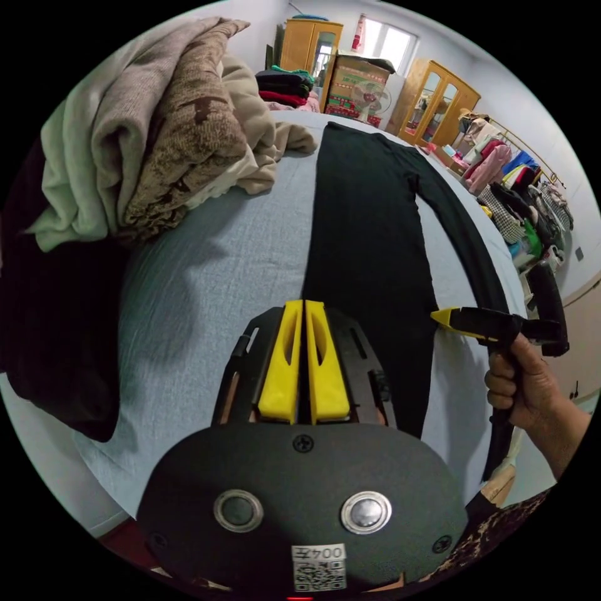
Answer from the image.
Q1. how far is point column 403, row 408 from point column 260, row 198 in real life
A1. 43.6 centimeters

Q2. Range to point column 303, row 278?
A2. 25.5 centimeters

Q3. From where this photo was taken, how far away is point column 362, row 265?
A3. 27.3 centimeters

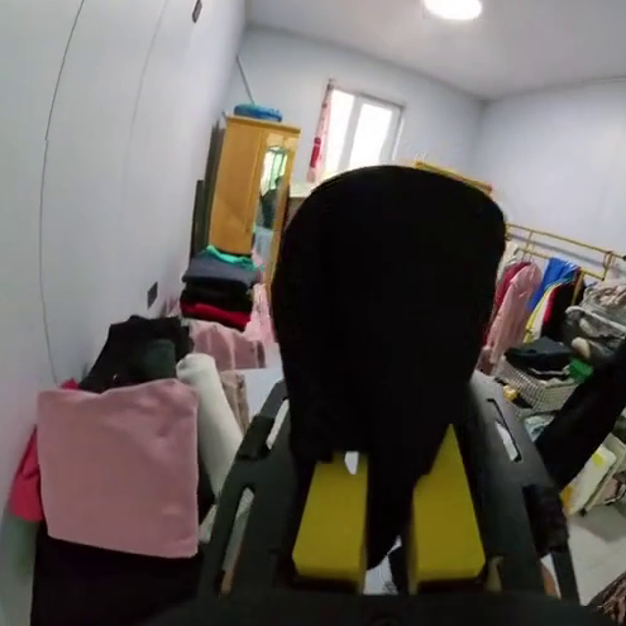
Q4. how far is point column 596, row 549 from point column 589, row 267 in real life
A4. 275.6 centimeters

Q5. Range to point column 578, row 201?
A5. 317.6 centimeters

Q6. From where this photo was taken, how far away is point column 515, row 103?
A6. 435.1 centimeters

